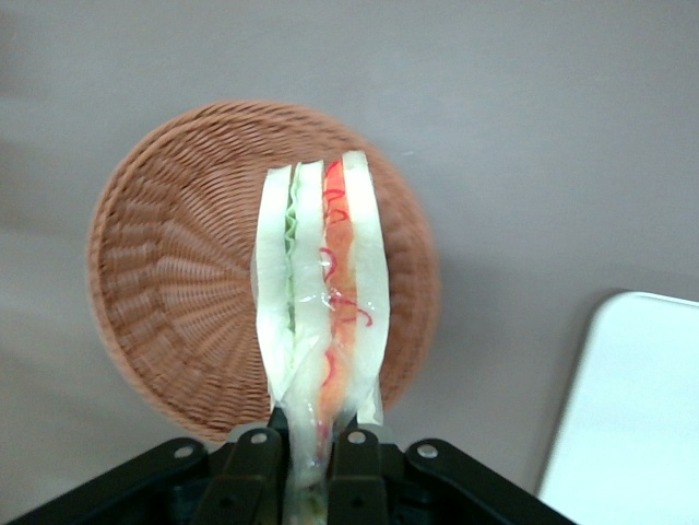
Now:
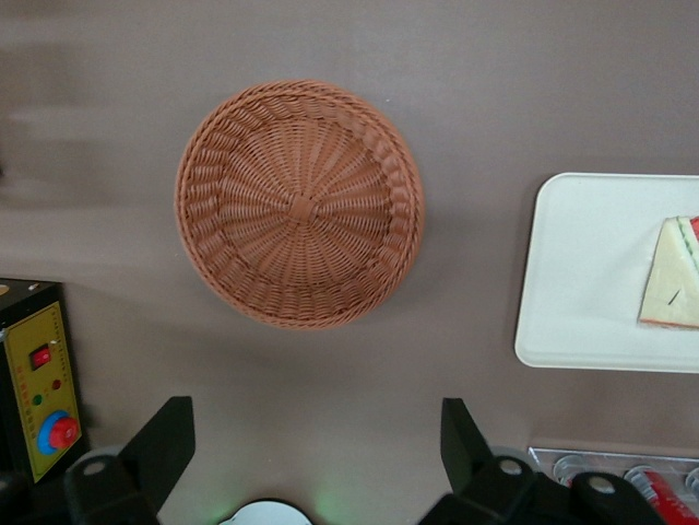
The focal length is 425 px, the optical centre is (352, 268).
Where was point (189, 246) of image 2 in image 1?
[97, 307]
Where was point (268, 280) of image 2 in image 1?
[206, 366]
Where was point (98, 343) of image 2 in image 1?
out of view
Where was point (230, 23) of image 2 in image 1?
[214, 20]
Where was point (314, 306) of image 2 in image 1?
[259, 416]
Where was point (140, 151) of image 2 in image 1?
[66, 166]
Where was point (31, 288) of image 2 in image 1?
out of view
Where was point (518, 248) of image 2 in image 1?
[557, 381]
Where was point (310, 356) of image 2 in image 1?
hidden
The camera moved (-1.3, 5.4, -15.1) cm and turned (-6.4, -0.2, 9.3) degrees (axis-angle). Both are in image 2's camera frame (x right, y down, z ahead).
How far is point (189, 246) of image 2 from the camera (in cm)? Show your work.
In image 1: (97, 307)
Lens distortion: small
Corrected for the turn = (97, 307) rotated by (6.4, 0.2, -9.3) degrees = (107, 300)
Parallax in x = 107 - 189 = -82 px
Pixels from centre = 107 - 352 = -245 px
Depth = (focal length × move right - pixels from centre × move ahead) / parallax = (425 × (-1.3) - (-245) × (-15.1)) / (-82) = (-552.5 - 3699.5) / (-82) = -4252 / (-82) = 51.9 cm
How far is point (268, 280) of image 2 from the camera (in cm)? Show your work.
In image 1: (206, 366)
Lens distortion: small
Corrected for the turn = (206, 366) rotated by (6.4, 0.2, -9.3) degrees = (224, 339)
Parallax in y = 339 - 280 = 59 px
Pixels from centre = 339 - 268 = 71 px
Depth = (focal length × move down - pixels from centre × move ahead) / parallax = (425 × 5.4 - 71 × (-15.1)) / 59 = (2295 - (-1072.1)) / 59 = 3367.1 / 59 = 57.1 cm
